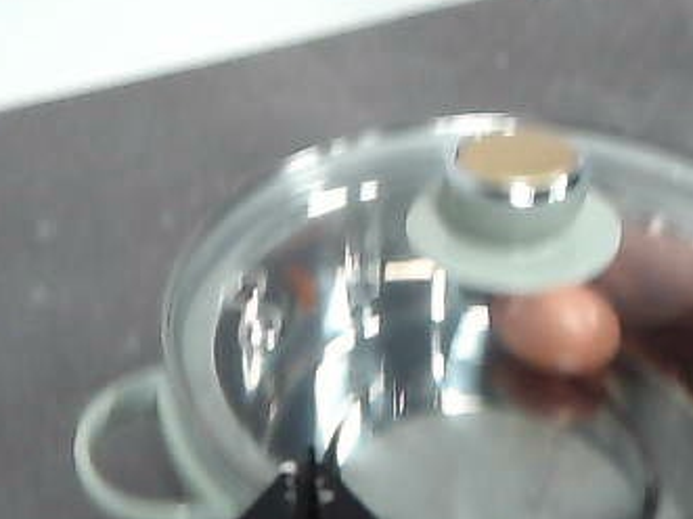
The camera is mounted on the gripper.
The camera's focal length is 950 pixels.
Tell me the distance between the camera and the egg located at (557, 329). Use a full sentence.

The range from the camera to the egg located at (557, 329) is 38.3 cm.

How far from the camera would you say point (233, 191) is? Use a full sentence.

In camera coordinates, point (233, 191) has a depth of 64.9 cm.

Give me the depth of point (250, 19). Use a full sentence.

The camera is separated from point (250, 19) by 82.4 cm.

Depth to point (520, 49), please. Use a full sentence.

The range from the camera to point (520, 49) is 79.8 cm.

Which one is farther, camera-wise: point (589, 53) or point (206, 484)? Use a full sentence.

Depth comparison of point (589, 53) and point (206, 484): the farther is point (589, 53).

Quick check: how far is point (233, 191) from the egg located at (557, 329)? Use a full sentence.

As the crow flies, point (233, 191) to the egg located at (557, 329) is 32.0 cm.

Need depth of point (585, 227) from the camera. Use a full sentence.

Seen from the camera, point (585, 227) lies at a depth of 29.9 cm.

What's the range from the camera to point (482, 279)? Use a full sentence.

The range from the camera to point (482, 279) is 29.3 cm.

